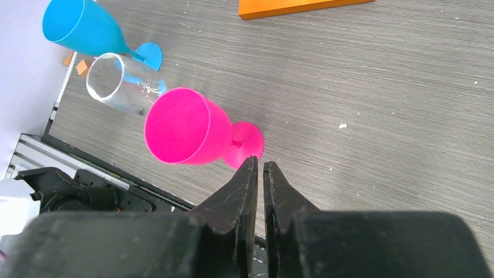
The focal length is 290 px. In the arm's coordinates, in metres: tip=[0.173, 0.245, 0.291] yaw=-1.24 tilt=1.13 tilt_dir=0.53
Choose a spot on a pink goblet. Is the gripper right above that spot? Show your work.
Pink goblet: at (192, 136)
Where the gripper would land: (338, 186)
Error right in the picture ≈ -0.164 m
Error up in the picture ≈ 0.058 m
Picture right, in the arm's axes = (cos(yaw), sin(yaw)) = (cos(-1.24), sin(-1.24)) = (0.325, -0.946)
Picture up, in the arm's axes = (-sin(yaw), cos(yaw)) = (0.946, 0.325)
Move = error right * picture right + error up * picture up = -0.164 * (0.325, -0.946) + 0.058 * (0.946, 0.325) = (0.002, 0.174) m
New position = tip + move = (0.173, 0.245) + (0.002, 0.174) = (0.175, 0.419) m
Distance to move = sqrt(0.002^2 + 0.174^2) = 0.174 m
Lined up (within 0.02 m)? 0.174 >= 0.02, so no
